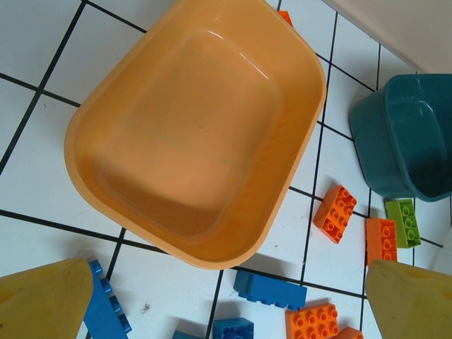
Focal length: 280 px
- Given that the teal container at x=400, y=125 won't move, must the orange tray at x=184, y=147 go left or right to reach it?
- right
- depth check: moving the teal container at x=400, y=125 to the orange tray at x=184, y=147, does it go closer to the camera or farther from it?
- closer
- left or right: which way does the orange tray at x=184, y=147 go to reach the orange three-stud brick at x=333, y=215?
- right
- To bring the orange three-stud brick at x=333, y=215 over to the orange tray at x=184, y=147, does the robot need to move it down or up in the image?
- up
